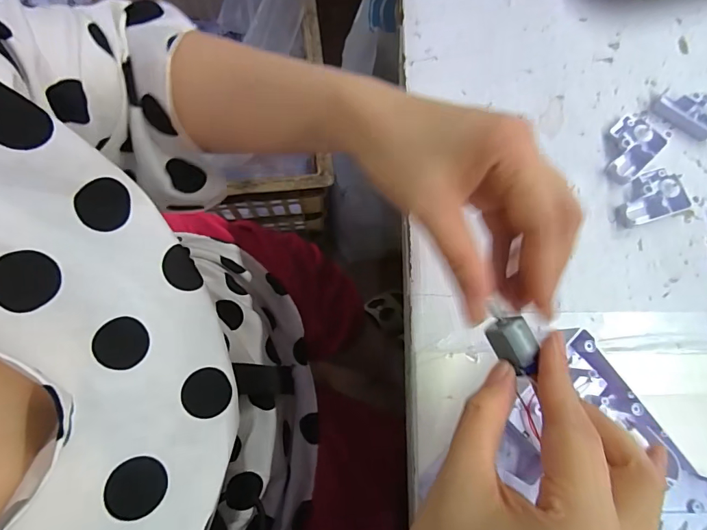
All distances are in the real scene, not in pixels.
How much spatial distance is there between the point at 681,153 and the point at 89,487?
0.44 m

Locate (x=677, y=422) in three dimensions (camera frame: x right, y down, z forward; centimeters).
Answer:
(20.5, 10.0, 26.7)

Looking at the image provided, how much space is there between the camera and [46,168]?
0.21 metres

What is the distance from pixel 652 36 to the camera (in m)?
0.34

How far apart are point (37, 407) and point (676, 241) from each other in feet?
1.34

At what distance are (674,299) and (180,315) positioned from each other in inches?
13.04

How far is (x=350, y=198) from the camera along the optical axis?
928 millimetres

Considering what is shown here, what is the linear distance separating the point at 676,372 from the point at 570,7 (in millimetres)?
290

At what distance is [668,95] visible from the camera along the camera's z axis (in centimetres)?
32.1

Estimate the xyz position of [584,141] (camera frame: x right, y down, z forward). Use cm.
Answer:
(17.3, -9.3, 31.5)

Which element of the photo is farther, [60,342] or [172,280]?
[172,280]

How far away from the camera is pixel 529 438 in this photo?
0.24 m

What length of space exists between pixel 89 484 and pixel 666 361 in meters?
0.35

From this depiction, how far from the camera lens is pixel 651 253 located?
29.5cm

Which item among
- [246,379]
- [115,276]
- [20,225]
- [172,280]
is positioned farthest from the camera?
[246,379]

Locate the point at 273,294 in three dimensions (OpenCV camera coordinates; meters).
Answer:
(-0.088, 0.032, 0.467)

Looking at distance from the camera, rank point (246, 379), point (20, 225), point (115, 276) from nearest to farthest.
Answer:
point (20, 225), point (115, 276), point (246, 379)

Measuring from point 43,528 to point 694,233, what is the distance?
0.43 m

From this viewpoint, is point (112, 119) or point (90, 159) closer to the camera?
point (90, 159)

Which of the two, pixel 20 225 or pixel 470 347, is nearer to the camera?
pixel 20 225

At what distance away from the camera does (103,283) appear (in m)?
0.24

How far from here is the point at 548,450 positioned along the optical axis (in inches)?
6.48

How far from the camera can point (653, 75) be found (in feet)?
1.08
